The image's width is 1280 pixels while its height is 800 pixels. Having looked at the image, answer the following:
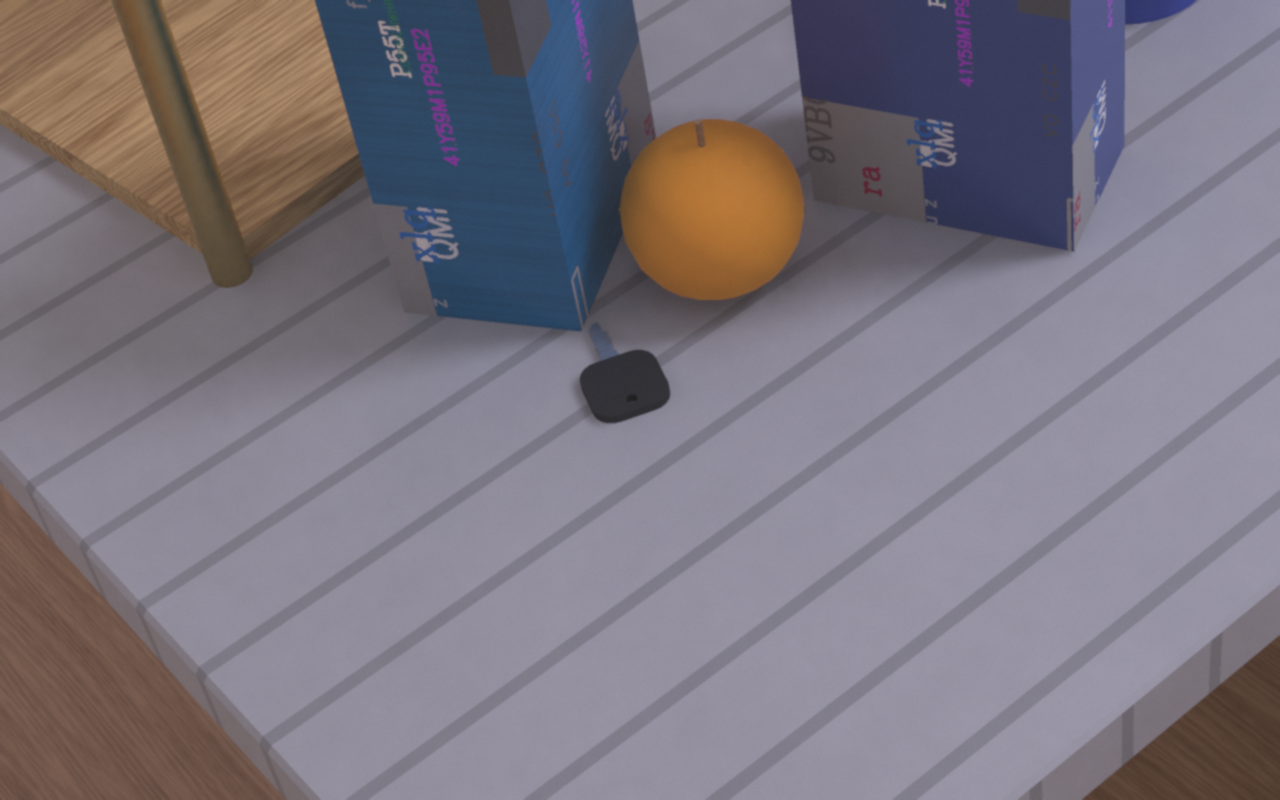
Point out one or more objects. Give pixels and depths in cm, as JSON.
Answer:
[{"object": "key", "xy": [622, 381], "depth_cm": 82.5}]

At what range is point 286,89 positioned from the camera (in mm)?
952

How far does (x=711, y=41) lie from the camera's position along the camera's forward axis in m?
0.954

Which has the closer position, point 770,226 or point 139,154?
point 770,226

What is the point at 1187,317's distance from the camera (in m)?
0.814

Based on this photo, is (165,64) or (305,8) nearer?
(165,64)

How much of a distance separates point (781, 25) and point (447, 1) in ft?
0.759

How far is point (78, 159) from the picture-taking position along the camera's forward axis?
3.087 feet

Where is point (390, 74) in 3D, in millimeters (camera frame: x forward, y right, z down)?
(785, -80, -105)

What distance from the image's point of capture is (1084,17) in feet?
2.581

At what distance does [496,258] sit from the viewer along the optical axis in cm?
83.4

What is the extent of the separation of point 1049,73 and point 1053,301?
8.2 cm

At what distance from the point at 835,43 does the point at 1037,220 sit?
0.093m

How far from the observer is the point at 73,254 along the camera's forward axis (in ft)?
3.010

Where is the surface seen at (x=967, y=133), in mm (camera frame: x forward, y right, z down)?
(825, 111, -90)

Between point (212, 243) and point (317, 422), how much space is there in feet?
0.284

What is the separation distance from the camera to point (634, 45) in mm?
870
